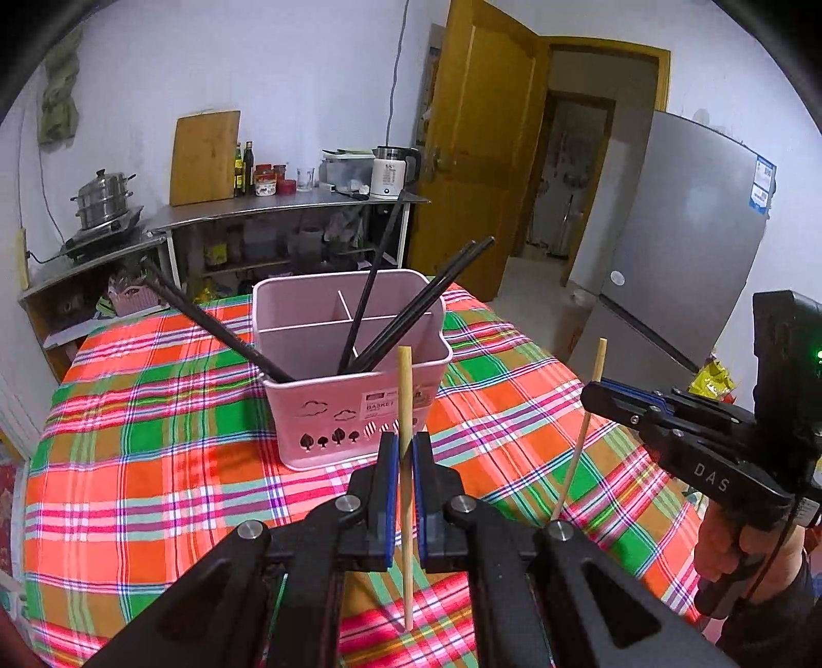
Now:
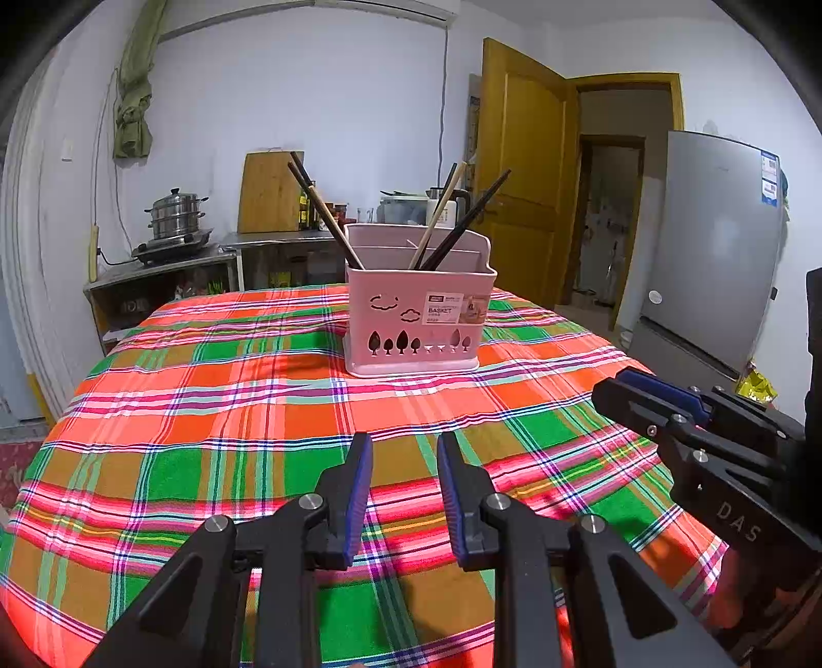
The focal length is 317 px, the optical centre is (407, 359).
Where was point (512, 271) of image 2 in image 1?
[463, 231]
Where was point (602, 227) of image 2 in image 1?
[558, 180]
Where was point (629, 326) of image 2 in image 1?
[583, 283]
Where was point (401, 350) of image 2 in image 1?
[338, 441]
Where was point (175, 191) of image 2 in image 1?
[101, 173]
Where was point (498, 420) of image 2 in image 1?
hidden
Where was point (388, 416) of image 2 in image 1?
hidden
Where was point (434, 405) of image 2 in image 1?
hidden
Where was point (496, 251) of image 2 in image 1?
[446, 210]
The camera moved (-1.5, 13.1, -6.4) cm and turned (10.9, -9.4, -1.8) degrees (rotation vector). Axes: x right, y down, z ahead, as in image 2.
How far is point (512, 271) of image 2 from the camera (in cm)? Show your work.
Match in image 1: (463, 231)
Lens distortion: too large to triangulate
Depth by eye ≈ 176.3 cm
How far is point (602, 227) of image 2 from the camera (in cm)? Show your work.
Match in image 1: (558, 180)
Lens distortion: too large to triangulate
Depth by eye ≈ 311.9 cm
